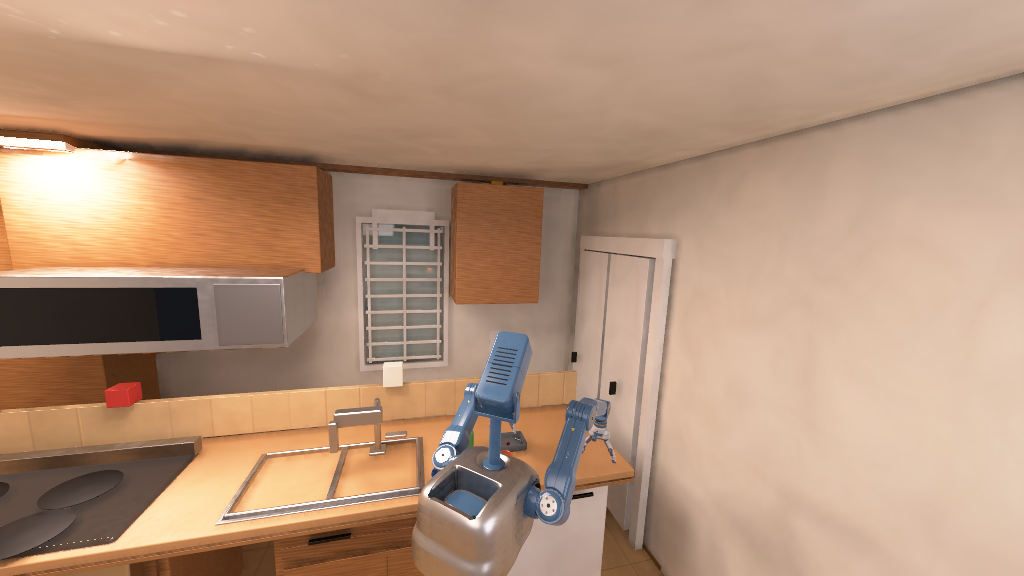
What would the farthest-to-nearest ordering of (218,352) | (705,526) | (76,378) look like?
(218,352), (76,378), (705,526)

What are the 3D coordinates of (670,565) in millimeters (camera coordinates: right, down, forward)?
(1015, 1777, 2315)

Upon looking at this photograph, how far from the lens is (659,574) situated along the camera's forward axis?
2377 millimetres

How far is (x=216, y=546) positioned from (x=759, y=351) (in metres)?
2.505

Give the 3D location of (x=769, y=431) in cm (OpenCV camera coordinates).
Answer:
(118.7, 66.1, 166.6)

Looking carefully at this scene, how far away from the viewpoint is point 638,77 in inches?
42.84

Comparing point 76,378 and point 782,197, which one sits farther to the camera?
point 76,378

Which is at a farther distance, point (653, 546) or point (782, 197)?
point (653, 546)

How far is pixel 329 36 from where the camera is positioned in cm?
91.9

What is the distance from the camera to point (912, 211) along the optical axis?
1186 mm

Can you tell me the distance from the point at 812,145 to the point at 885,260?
54.3cm

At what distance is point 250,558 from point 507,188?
10.185 ft

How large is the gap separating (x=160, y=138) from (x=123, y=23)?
1.709 m

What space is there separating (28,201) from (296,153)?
4.748ft

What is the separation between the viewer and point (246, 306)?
207.5 cm

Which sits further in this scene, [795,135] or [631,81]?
[795,135]

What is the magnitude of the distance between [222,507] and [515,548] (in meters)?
1.402

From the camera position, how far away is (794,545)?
61.35 inches

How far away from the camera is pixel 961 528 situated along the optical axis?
1082 mm

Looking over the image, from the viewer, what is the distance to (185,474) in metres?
1.818

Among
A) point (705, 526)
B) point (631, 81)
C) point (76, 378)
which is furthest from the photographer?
point (76, 378)

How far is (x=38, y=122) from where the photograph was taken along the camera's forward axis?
1.886 m

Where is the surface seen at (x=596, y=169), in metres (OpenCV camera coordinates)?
(0.614, -0.861, 2.626)
